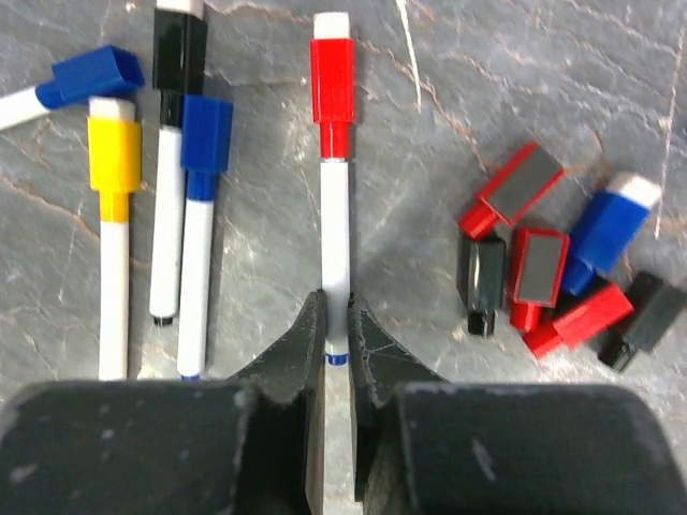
Is the camera more than 3.3 inches away from the point at (16, 116)?
yes
If you stretched a string from the point at (278, 126) straight to the point at (140, 354), how long would it be? Measure in inches. No need to be exact.
roughly 4 inches
Determine whether the point at (645, 266) is positioned at a distance of less than 8 inches from the camera.
yes
Estimate the distance between the camera and the point at (598, 101). Measure in inches. No need to be exact.
roughly 5 inches
